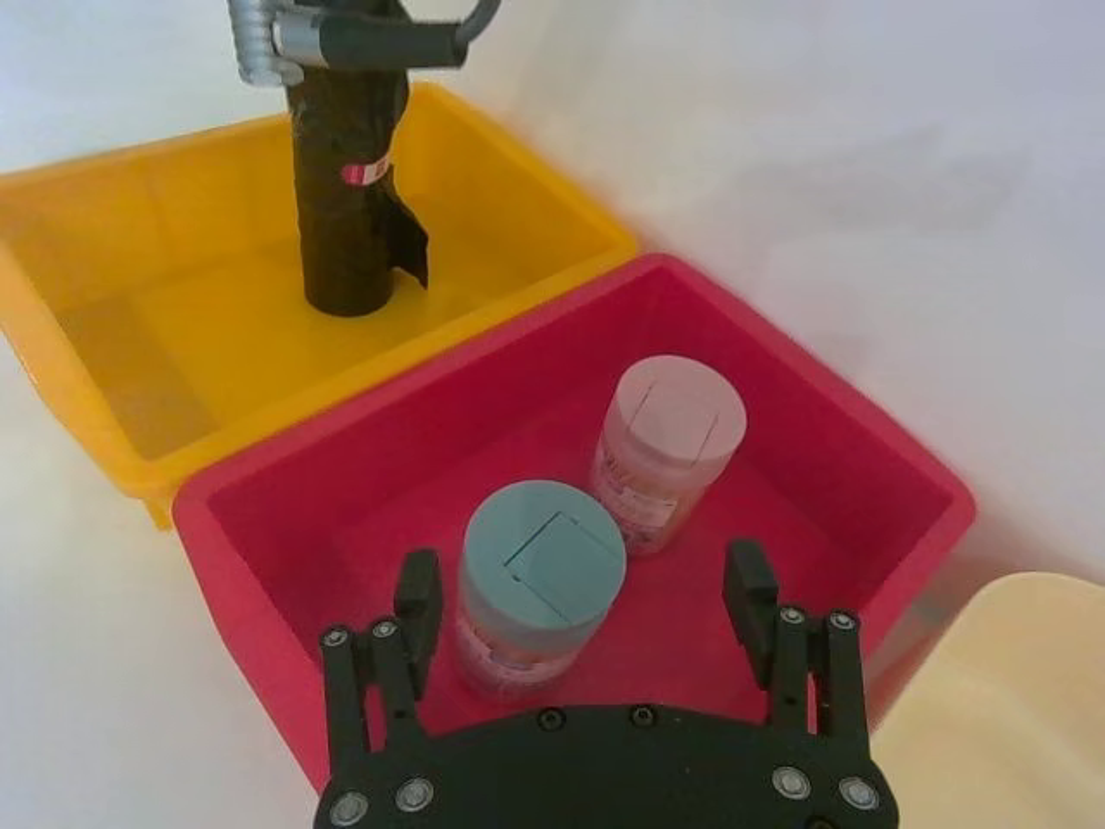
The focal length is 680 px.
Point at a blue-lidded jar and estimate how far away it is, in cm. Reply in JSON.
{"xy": [541, 555], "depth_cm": 19.9}
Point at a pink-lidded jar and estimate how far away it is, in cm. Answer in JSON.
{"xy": [679, 417], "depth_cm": 24.3}
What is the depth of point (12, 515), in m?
0.264
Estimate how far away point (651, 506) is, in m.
0.258
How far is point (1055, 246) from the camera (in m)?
0.214
